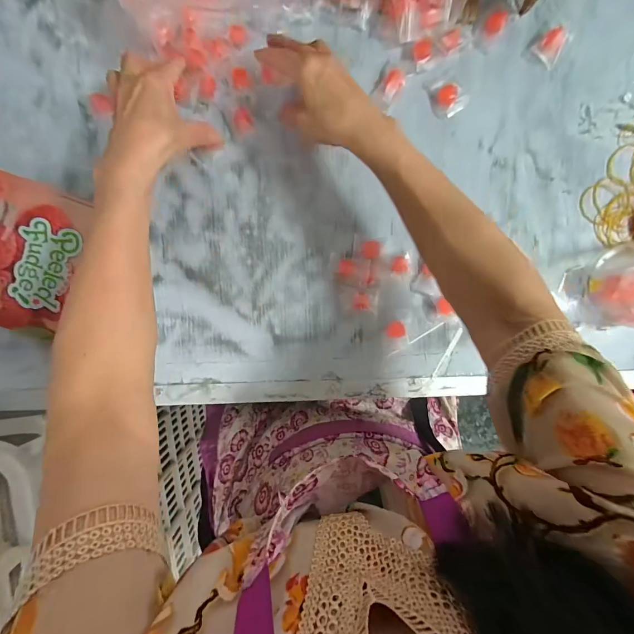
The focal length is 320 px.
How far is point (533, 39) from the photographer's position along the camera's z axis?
1.235ft

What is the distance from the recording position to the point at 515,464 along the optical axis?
0.215 m

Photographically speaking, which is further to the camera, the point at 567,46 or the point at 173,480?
the point at 173,480

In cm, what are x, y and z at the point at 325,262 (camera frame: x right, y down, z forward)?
(1.0, -6.7, 38.7)

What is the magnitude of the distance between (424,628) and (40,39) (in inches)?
25.48

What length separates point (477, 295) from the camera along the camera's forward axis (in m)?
0.271

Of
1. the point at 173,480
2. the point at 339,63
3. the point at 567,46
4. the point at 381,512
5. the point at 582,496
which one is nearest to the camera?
the point at 582,496

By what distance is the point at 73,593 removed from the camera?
0.152 m

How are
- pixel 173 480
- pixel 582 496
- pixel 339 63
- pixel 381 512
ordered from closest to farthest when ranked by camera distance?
1. pixel 582 496
2. pixel 381 512
3. pixel 339 63
4. pixel 173 480

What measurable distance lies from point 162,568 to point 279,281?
282mm

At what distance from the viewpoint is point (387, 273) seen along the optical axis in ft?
1.260

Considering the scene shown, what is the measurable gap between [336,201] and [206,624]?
1.275ft

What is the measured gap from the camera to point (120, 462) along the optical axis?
21.3 centimetres

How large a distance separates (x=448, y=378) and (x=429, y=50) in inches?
15.33

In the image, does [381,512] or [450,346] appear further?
[450,346]

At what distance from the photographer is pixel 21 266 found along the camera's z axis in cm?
34.4

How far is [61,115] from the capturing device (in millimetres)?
372

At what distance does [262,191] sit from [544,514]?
1.273ft

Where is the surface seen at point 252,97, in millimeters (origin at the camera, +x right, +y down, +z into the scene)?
(-77, -261, 377)

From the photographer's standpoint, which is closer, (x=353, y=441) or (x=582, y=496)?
(x=582, y=496)

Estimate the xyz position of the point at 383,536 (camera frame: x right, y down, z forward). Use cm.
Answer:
(5.0, 16.7, 24.1)

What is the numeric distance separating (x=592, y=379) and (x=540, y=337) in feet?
0.130

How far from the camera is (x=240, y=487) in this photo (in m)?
0.402
